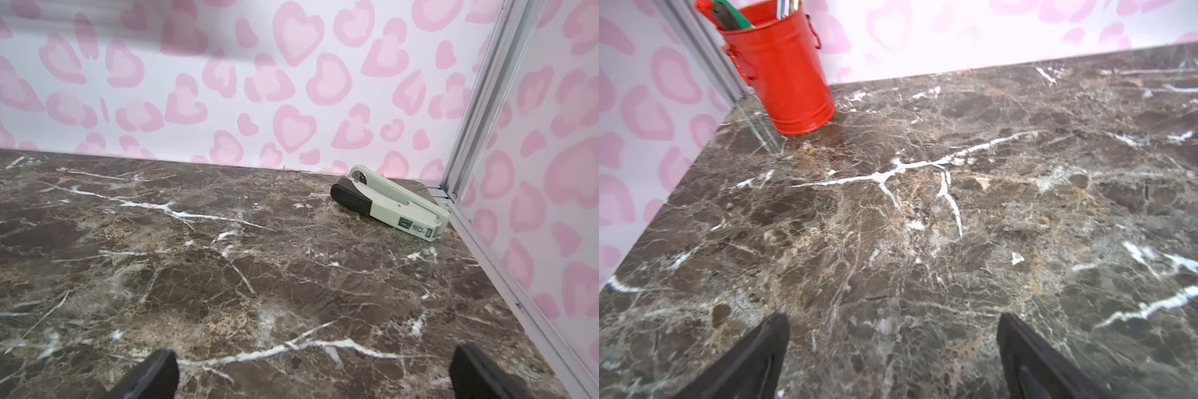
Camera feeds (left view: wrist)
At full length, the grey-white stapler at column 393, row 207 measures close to 14.4cm.
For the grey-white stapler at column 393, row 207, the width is 5.4cm.
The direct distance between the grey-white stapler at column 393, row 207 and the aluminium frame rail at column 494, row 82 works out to 25.0cm.
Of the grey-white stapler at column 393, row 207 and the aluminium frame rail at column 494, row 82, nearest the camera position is the grey-white stapler.
